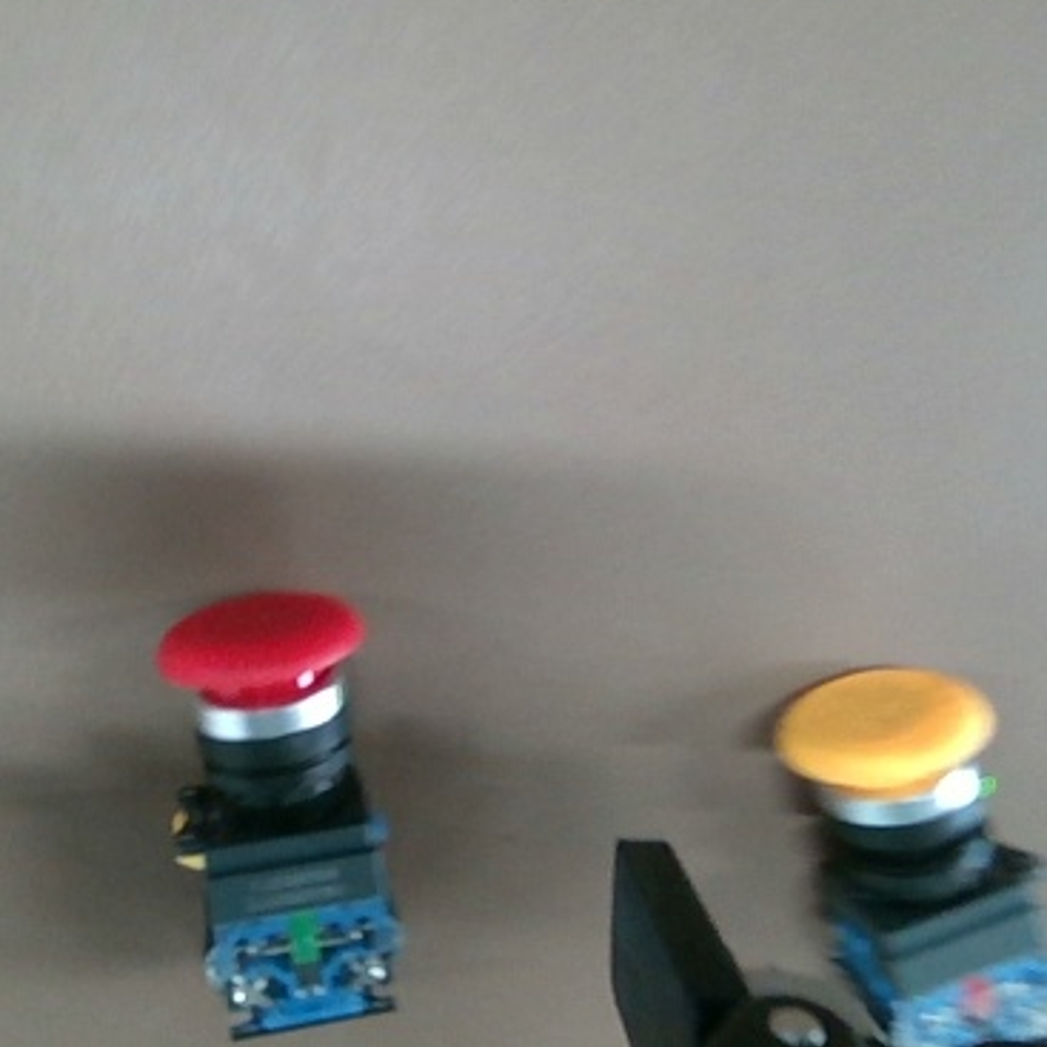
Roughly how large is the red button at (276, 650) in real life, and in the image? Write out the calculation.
Actual size ≈ 3.7 cm
Endpoints: (158, 650), (355, 650)
Size in the image = 355 - 158 = 197 px
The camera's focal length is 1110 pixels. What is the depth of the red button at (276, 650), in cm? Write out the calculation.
Distance = focal length · actual size / size in the image = 1110 · 3.7 / 197 = 20.8 cm
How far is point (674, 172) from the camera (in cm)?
22.5
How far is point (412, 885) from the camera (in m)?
0.24
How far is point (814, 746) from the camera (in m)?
0.22
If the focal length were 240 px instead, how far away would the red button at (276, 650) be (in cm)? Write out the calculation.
Distance = focal length · actual size / size in the image = 240 · 3.7 / 197 = 4.5 cm
